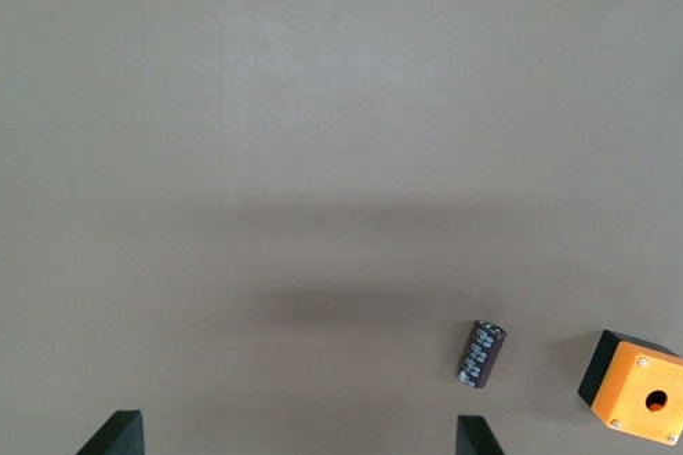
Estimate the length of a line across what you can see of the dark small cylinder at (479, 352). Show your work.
Real size ≈ 6.5 cm
Opposite edges: (466, 383), (493, 323)
Size in the image = sqrt((493 - 466)^2 + (383 - 323)^2) = 66 px
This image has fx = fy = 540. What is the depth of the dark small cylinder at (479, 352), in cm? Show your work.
Distance = focal length * real size / size in the image = 540 * 6.5 / 66 = 53.2 cm
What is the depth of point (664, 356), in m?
0.497
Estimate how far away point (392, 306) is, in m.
0.534
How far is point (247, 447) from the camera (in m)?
0.563
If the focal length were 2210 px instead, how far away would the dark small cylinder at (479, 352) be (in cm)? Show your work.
Distance = focal length * real size / size in the image = 2210 * 6.5 / 66 = 217.7 cm
